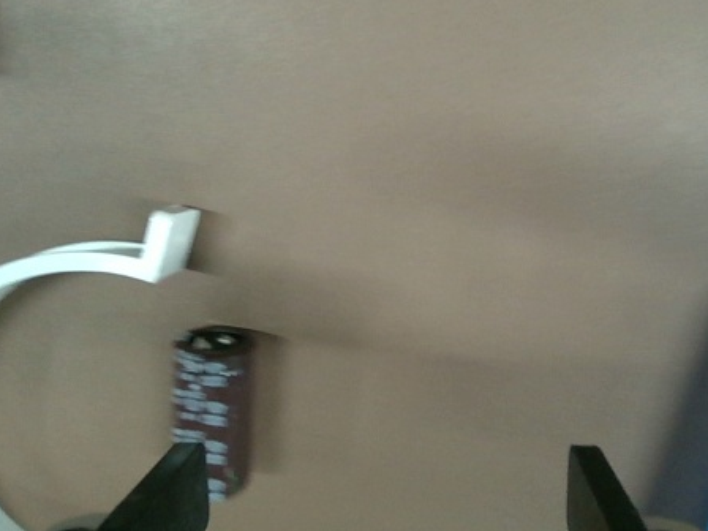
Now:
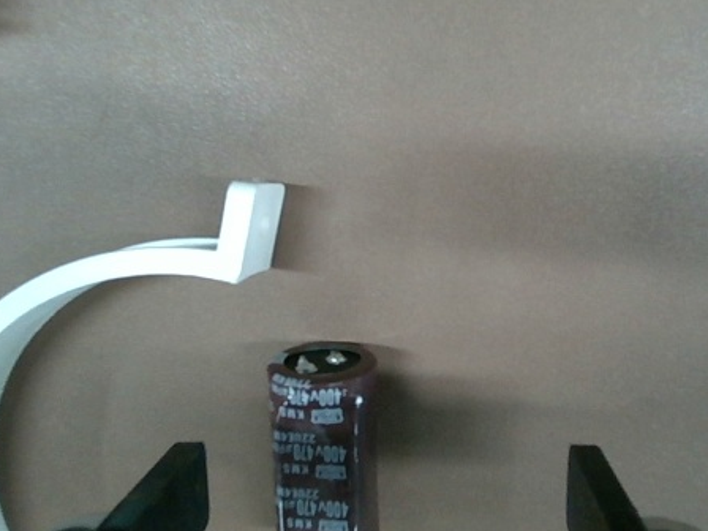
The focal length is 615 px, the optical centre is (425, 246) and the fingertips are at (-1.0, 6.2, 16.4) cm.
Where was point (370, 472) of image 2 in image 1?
[247, 422]
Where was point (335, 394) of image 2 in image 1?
[223, 366]
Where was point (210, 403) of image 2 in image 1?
[129, 363]
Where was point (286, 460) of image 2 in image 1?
[181, 409]
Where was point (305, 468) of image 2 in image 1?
[195, 416]
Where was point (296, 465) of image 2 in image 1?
[188, 413]
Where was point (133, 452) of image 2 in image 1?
[66, 396]
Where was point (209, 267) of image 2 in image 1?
[132, 270]
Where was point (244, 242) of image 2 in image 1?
[161, 254]
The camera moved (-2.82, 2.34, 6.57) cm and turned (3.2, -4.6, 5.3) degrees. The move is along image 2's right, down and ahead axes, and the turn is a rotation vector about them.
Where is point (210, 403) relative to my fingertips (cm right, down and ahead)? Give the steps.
In image 1: (129, 363)
Lens distortion: small
Corrected for the turn = (129, 363) rotated by (-3.2, 4.6, -5.3) degrees = (197, 419)
Disparity in y = 419 - 403 = 16 px
Pixels from centre = 419 - 246 = 173 px
Depth = (focal length * move down - pixels from centre * move ahead) / disparity = (615 * 2.34 - 173 * 6.57) / 16 = (1439.1 - 1136.61) / 16 = 302.49 / 16 = 18.9 cm
Right of the camera = (x - centre x) * depth / focal length = (210 - 425) * 18.9 / 615 = -6.6 cm
Down from the camera = (y - centre y) * depth / focal length = (403 - 246) * 18.9 / 615 = 4.8 cm
From the fingertips = (right, down, depth) - fingertips = (-6.6, 4.8, 18.9) - (-1.0, 6.2, 16.4) = (-5.6, -1.4, 2.5) cm
Between the fingers? no
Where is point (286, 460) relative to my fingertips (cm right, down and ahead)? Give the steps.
In image 1: (181, 409)
Lens distortion: small
Corrected for the turn = (181, 409) rotated by (-3.2, 4.6, -5.3) degrees = (250, 461)
Disparity in x = 250 - 286 = -36 px
Pixels from centre = 250 - 425 = -175 px
Depth = (focal length * move right - pixels from centre * move ahead) / disparity = (615 * (-2.82) - (-175) * 6.57) / (-36) = (-1734.3 - (-1149.75)) / (-36) = -584.55 / (-36) = 16.2 cm
Right of the camera = (x - centre x) * depth / focal length = (286 - 425) * 16.2 / 615 = -3.7 cm
Down from the camera = (y - centre y) * depth / focal length = (460 - 246) * 16.2 / 615 = 5.6 cm
From the fingertips = (right, down, depth) - fingertips = (-3.7, 5.6, 16.2) - (-1.0, 6.2, 16.4) = (-2.7, -0.6, -0.2) cm
Between the fingers? maybe
